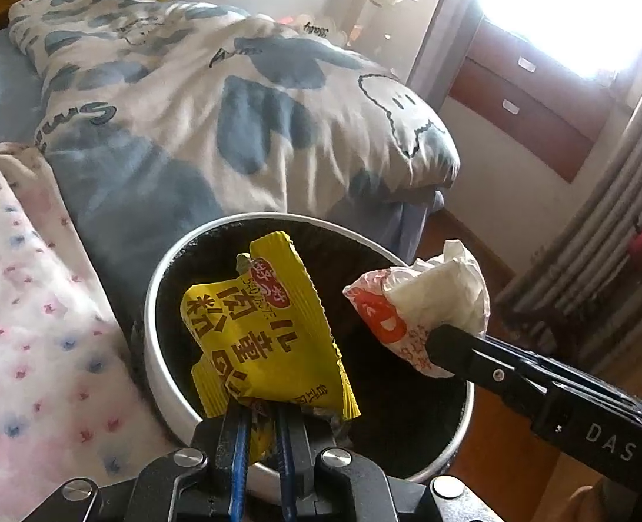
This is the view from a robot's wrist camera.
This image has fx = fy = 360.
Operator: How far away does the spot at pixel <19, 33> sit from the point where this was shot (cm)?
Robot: 78.8 cm
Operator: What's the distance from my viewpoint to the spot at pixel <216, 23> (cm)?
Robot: 62.3 cm
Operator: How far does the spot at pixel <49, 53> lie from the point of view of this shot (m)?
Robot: 0.573 m
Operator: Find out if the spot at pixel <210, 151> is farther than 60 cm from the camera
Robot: nope
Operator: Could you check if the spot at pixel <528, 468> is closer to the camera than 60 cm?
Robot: nope
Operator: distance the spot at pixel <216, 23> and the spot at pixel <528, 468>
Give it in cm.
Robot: 148.5 cm
